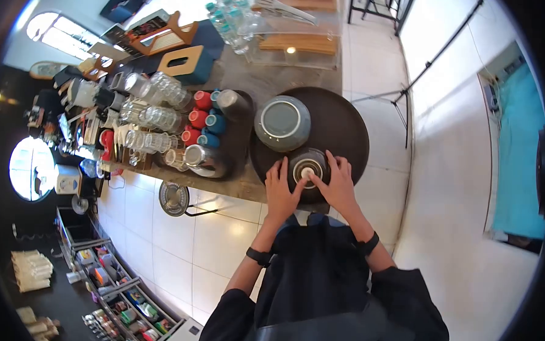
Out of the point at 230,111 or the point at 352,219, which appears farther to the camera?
the point at 230,111

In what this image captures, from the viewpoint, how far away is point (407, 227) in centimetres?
105.6

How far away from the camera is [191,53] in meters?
0.53

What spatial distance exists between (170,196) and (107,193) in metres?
2.00

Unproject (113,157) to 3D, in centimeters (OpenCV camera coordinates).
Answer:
(-80.2, -6.8, 68.8)

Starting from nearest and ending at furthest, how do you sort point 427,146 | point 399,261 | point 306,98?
point 306,98 < point 427,146 < point 399,261

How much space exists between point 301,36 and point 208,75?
0.38 m

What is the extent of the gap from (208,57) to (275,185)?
0.58 m

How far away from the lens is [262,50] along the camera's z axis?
58.0cm

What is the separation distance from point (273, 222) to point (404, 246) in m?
1.15

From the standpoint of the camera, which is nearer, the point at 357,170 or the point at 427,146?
the point at 357,170

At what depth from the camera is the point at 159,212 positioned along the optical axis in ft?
5.76

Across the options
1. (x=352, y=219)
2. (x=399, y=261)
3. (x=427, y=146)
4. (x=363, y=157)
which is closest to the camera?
(x=352, y=219)

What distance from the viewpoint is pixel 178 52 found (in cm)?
55.1

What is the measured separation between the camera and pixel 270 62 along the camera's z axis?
0.57 meters

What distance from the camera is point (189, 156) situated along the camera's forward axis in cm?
39.1

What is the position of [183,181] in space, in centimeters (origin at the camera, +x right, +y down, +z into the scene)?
(-31.1, 3.9, 60.0)

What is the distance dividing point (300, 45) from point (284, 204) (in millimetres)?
539

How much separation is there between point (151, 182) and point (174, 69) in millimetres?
1687

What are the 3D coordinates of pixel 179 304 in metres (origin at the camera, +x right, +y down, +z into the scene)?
(-1.104, 1.601, 1.611)

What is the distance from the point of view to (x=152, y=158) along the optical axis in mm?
641

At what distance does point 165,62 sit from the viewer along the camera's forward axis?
0.56 meters

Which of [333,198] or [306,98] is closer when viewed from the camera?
[333,198]
